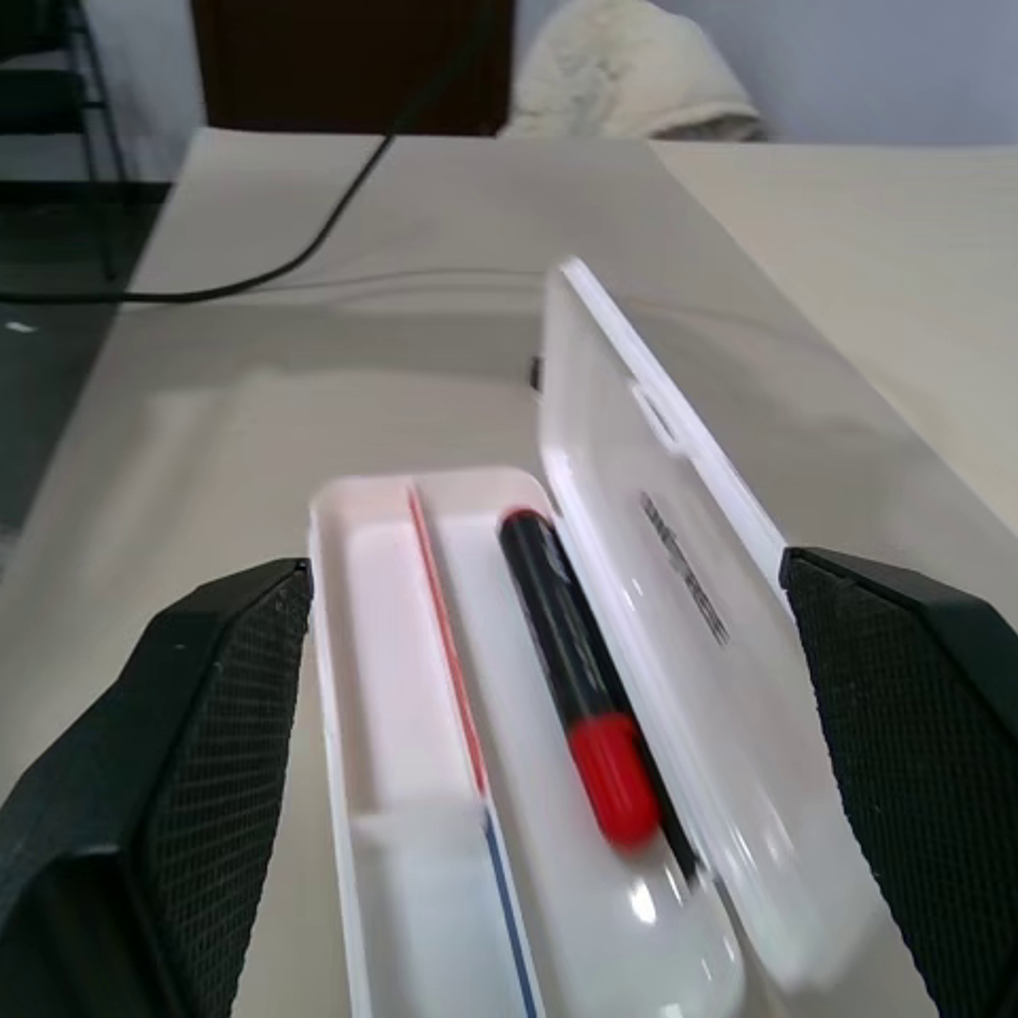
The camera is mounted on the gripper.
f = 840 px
Can I get the width of the red marker seen at (580,669)? Use inches.
Close to 0.7 inches.
Estimate how far the pencil case seen at (457,703) lies from the red marker seen at (580,669) in the physical scene. Use inches.
Roughly 1.6 inches.
